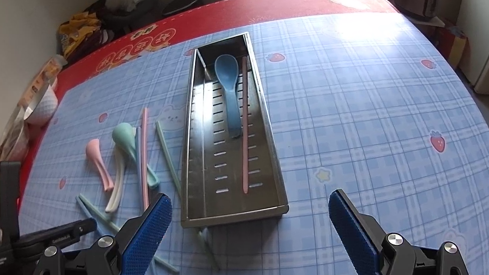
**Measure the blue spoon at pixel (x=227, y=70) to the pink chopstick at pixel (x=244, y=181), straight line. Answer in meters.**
Approx. 0.18 meters.

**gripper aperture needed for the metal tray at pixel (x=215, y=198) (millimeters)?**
Approx. 93 millimeters.

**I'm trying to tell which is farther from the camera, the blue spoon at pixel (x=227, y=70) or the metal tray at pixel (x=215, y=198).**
The blue spoon.

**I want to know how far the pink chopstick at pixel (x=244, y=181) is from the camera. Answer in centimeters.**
Approx. 23 centimeters.

